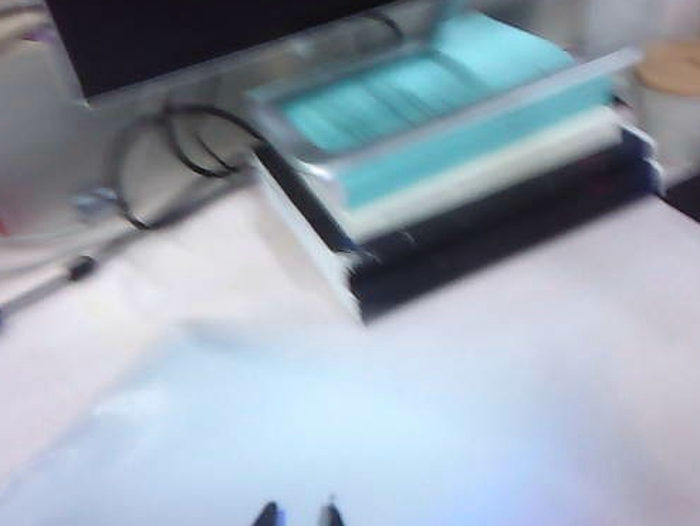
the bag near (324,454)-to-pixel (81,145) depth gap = 19.1 cm.
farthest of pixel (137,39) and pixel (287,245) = Pixel (287,245).
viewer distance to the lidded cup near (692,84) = 53.9 cm.
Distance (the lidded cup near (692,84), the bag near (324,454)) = 42.7 cm.
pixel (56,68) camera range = 54.6 cm.
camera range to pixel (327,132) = 50.9 cm.
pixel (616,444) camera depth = 38.1 cm.
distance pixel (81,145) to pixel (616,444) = 50.2 cm.
